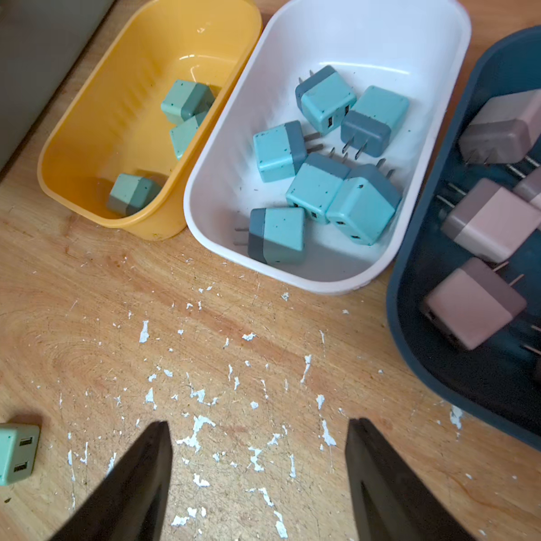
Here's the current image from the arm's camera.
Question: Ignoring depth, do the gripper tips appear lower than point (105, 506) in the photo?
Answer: no

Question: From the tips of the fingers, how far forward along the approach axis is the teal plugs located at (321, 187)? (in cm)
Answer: 18.9

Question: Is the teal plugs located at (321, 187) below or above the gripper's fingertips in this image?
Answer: above

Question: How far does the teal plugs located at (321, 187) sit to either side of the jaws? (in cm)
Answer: right by 5.0

